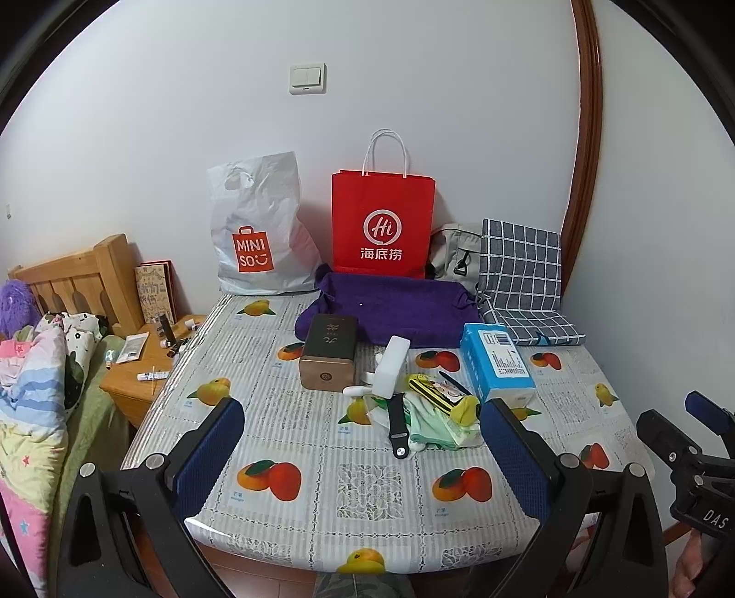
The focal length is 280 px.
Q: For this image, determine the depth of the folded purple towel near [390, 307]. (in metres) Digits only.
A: 0.619
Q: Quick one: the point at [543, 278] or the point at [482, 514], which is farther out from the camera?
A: point at [543, 278]
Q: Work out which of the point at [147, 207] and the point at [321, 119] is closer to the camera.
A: point at [321, 119]
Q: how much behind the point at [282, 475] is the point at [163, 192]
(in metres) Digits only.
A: 0.325
